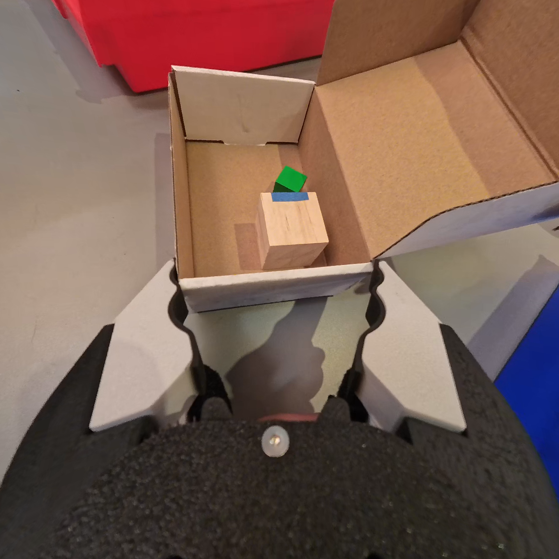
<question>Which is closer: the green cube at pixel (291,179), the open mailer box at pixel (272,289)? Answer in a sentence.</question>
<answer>In this photo, of the green cube at pixel (291,179) and the open mailer box at pixel (272,289), the one closer to the camera is the open mailer box.</answer>
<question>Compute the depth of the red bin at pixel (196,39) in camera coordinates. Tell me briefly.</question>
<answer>The red bin at pixel (196,39) sits 19.5cm from the camera.</answer>
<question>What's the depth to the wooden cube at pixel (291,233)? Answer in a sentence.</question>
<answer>The picture puts the wooden cube at pixel (291,233) at a depth of 14.3cm.</answer>
